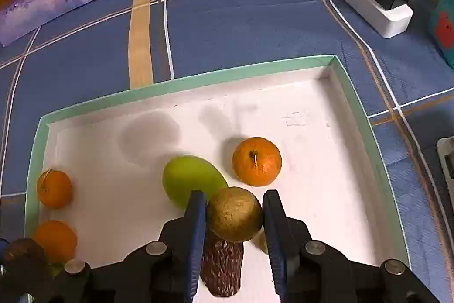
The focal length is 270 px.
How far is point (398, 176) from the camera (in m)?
0.189
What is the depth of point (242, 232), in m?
0.110
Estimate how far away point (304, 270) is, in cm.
7.2
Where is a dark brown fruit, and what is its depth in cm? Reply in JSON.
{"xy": [221, 263], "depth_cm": 15.1}
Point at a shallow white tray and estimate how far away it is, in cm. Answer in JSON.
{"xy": [114, 143], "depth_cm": 22.9}
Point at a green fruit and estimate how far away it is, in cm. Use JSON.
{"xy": [185, 175], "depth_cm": 17.3}
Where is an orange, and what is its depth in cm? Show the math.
Location: (255, 157)
Opposite edges: (232, 161), (281, 161)
Span in the image = 281 - 232 = 49 px
Real span ~ 3.4 cm
Depth = focal length * real span / span in the image = 270 * 3.4 / 49 = 18.7 cm
